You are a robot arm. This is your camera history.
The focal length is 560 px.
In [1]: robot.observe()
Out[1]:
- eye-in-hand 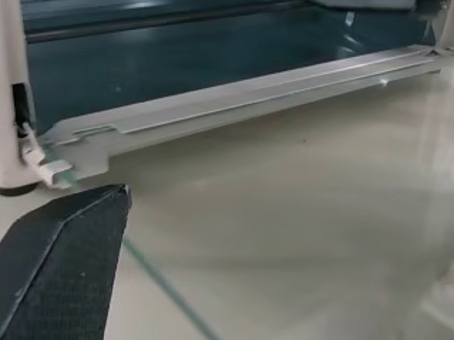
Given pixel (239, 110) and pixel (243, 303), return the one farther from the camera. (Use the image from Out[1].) Of the two, pixel (239, 110) and pixel (243, 303), the farther is pixel (239, 110).
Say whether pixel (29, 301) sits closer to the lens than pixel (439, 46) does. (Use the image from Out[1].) yes
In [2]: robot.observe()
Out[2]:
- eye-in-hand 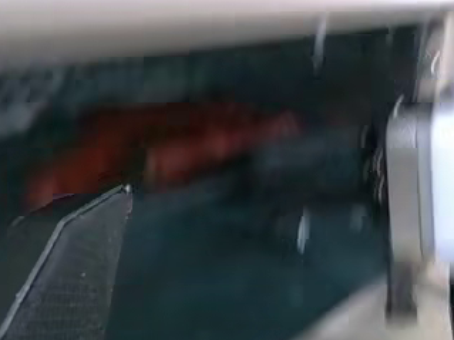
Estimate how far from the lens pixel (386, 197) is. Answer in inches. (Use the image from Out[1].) Pixel (386, 197) sits 10.7 inches from the camera.
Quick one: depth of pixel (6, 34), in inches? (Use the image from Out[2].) Seen from the camera, pixel (6, 34) lies at a depth of 4.1 inches.
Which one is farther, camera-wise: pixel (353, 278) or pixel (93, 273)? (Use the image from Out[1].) Of pixel (353, 278) and pixel (93, 273), the more remote from the camera is pixel (353, 278).
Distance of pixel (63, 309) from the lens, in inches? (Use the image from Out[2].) In camera coordinates, pixel (63, 309) has a depth of 2.9 inches.
